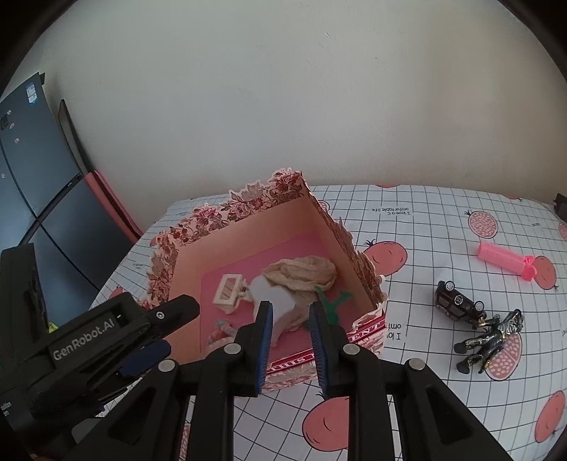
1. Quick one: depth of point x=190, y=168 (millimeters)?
Approx. 603 mm.
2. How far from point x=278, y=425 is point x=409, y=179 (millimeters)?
Approx. 528 mm.
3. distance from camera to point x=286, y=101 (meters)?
Approx. 0.399 m.
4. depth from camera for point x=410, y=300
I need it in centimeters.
Approx. 23.1 cm.
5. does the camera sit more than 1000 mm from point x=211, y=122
No.
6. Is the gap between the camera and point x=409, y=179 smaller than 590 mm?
Yes.
